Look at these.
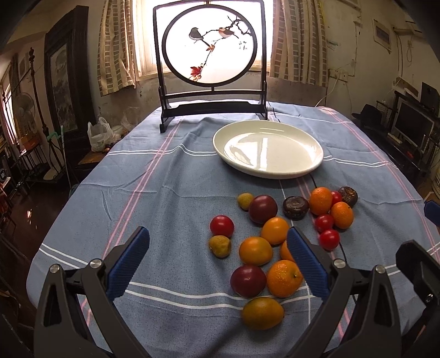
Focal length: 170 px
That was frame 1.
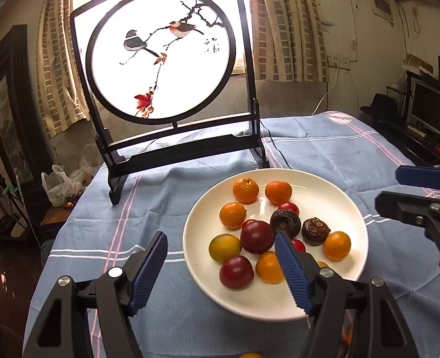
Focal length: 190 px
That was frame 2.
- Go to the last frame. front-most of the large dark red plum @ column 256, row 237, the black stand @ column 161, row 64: The large dark red plum.
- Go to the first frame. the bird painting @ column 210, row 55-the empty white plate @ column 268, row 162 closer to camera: The empty white plate.
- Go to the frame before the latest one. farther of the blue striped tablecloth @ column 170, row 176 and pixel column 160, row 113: Pixel column 160, row 113.
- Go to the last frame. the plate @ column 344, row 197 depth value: 25 cm.
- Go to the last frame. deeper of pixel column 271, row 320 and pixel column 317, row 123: Pixel column 317, row 123.
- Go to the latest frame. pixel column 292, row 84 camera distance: 97 cm.
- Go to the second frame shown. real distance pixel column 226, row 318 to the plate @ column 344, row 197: 24 cm.
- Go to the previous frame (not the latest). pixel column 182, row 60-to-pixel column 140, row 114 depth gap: 78 cm.
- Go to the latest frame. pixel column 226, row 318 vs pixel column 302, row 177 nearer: Pixel column 226, row 318.
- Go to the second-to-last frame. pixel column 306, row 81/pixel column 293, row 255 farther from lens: Pixel column 306, row 81.
